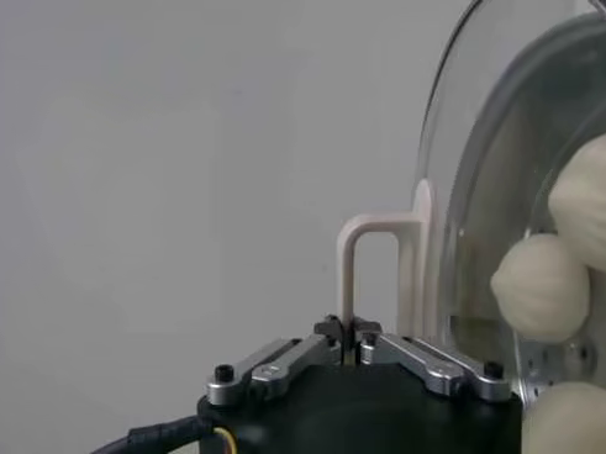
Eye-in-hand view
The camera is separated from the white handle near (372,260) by 22.5 inches.
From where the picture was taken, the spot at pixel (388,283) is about 22.7 inches away.
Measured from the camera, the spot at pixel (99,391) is 25.1 inches away.
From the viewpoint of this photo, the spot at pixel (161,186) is 23.2 inches away.
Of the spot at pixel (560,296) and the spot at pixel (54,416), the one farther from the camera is the spot at pixel (54,416).
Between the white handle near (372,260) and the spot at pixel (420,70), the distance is 10.3 inches.
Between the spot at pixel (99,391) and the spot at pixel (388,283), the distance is 18.7 inches.
